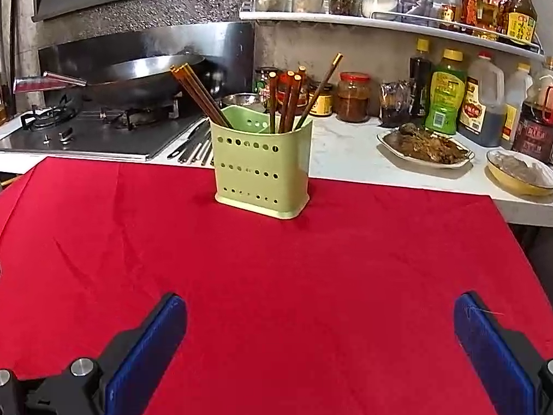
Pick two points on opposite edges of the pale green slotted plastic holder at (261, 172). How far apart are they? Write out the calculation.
Real span: about 15.8 cm
Edge pixels: (257, 212), (262, 113)
Span in the image = sqrt((262 - 257)^2 + (212 - 113)^2) = 99 px
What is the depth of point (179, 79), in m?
0.38
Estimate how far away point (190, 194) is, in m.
0.53
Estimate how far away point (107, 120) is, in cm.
78.6
